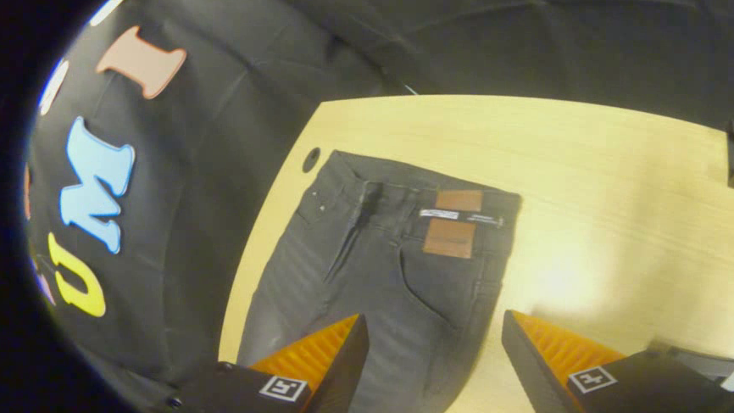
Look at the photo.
- closer one? point column 401, row 214 / point column 542, row 263
Reply in plain English.
- That would be point column 542, row 263.
- Judging by depth only, is point column 664, row 214 nearer to the viewer than point column 335, row 298? Yes or no?
- Yes.
- Using depth, how far is point column 215, row 251 from point column 401, row 214? I need it in meters. Reply in plain English.
- Roughly 0.638 meters.
- What's the range from the camera to point column 252, row 119? I need it in meters. Reply in plain English.
- About 0.634 meters from the camera.
